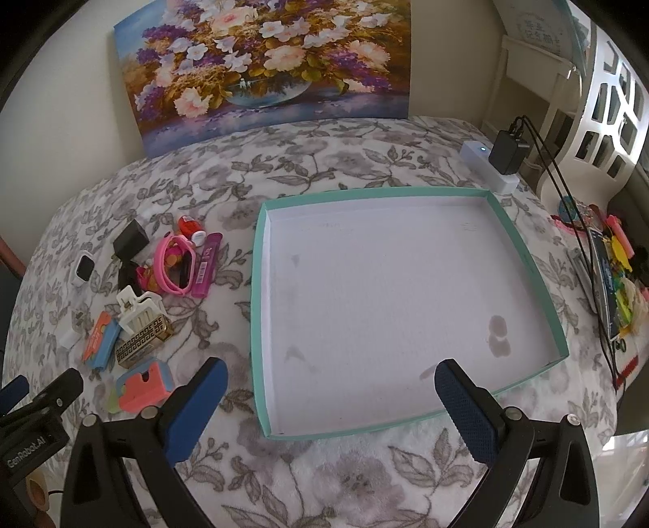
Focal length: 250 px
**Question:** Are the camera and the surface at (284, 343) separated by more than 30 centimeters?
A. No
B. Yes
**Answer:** A

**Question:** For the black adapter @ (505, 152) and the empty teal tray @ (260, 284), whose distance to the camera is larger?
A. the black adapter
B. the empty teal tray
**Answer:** A

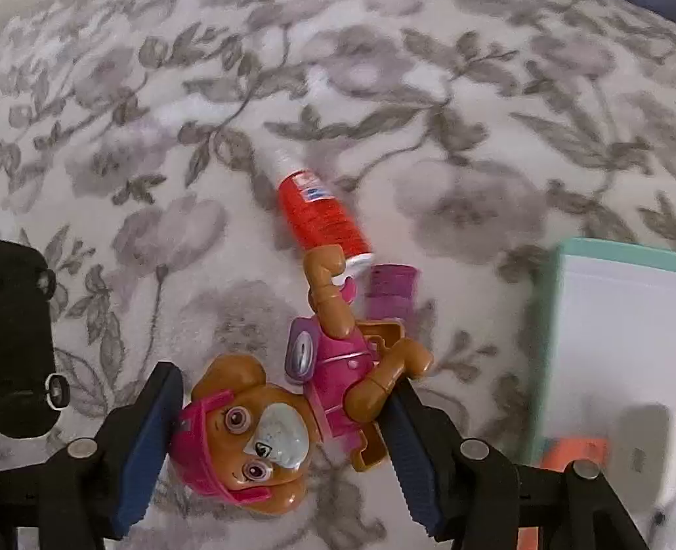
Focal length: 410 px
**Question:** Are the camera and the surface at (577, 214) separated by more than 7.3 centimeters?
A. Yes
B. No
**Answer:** A

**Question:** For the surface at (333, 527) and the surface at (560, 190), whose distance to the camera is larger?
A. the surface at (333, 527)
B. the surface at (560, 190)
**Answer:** B

